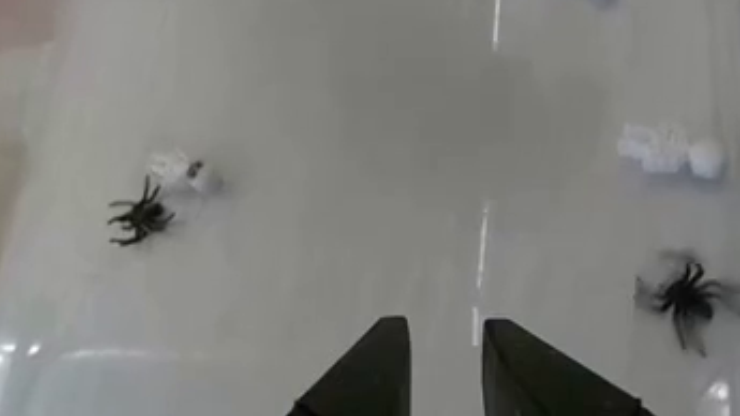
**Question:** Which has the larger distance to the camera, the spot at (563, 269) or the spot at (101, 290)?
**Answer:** spot at (101, 290)

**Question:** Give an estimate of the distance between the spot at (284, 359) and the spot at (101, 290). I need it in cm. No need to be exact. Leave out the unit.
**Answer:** 10

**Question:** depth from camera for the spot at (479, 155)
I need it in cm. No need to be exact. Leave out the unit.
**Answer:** 27

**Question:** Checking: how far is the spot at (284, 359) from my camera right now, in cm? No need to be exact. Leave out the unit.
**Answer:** 26

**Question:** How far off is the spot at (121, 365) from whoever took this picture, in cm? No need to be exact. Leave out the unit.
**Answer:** 29

